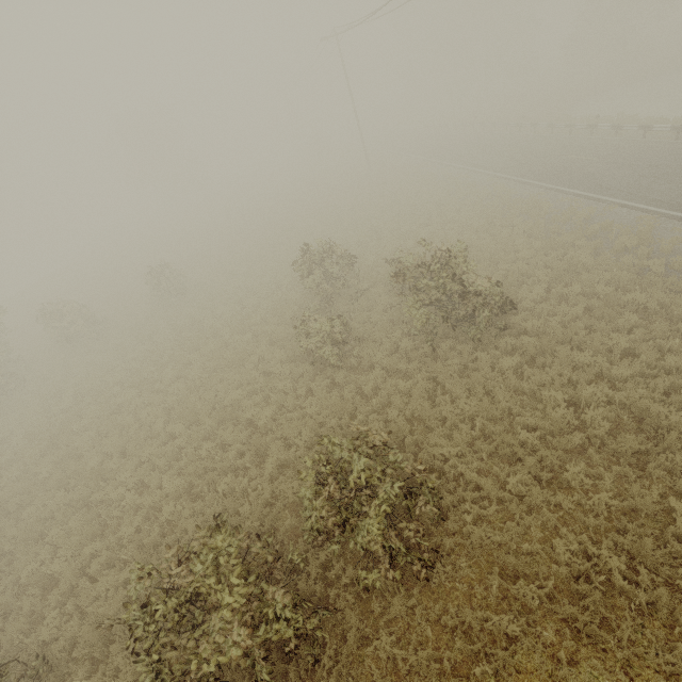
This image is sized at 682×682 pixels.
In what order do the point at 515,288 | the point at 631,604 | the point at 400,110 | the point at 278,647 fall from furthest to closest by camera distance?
the point at 400,110
the point at 515,288
the point at 278,647
the point at 631,604

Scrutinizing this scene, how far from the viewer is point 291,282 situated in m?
20.0

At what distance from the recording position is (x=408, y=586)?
7.04m

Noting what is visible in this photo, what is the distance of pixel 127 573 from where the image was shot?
8.98m

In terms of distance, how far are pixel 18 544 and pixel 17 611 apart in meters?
2.01

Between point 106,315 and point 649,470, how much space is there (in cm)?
3127

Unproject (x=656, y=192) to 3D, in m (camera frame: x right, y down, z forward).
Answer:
(14.30, -6.73, 15.43)

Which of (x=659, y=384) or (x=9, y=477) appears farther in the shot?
(x=9, y=477)

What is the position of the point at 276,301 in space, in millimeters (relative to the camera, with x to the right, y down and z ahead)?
(-3498, -2168, 18500)

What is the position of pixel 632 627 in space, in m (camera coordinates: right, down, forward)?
(4.84, 4.76, 5.67)

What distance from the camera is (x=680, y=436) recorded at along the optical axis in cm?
712

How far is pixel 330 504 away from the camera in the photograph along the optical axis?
22.0ft

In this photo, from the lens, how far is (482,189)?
23.1m

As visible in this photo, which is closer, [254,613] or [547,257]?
[254,613]

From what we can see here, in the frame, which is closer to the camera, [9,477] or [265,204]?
[9,477]

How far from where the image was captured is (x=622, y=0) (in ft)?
108

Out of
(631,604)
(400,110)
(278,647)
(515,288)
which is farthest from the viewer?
(400,110)

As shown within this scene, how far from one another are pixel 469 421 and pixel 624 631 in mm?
4924
